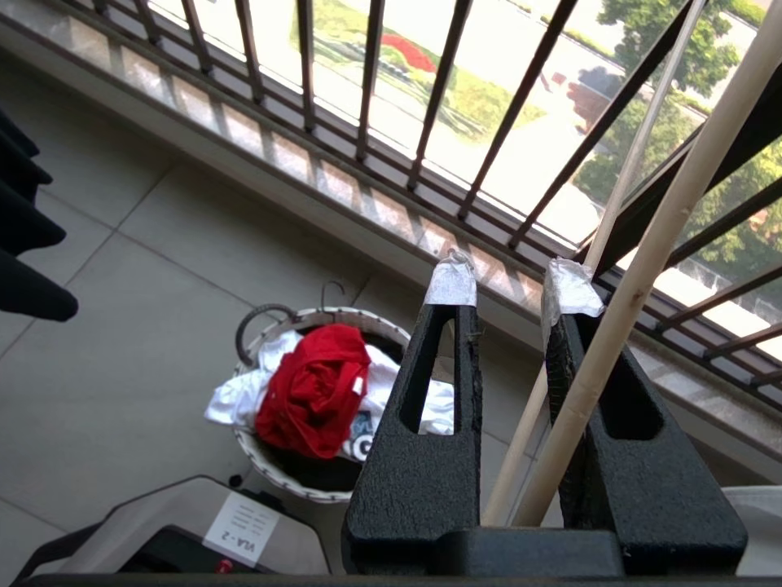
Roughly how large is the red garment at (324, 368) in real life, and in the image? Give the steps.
True span ≈ 22.1 cm
Edge pixels: (292, 450), (342, 324)
Span in the image = √((342 - 292)² + (450 - 324)²) = 136 px
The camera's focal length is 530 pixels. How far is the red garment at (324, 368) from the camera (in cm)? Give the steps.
Depth = focal length × true span / span in the image = 530 × 22.1 / 136 = 86.1 cm
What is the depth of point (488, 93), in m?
0.86
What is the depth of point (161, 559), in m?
0.90
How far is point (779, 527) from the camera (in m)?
0.65
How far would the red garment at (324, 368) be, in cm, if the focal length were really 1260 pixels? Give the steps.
Depth = focal length × true span / span in the image = 1260 × 22.1 / 136 = 204.8 cm
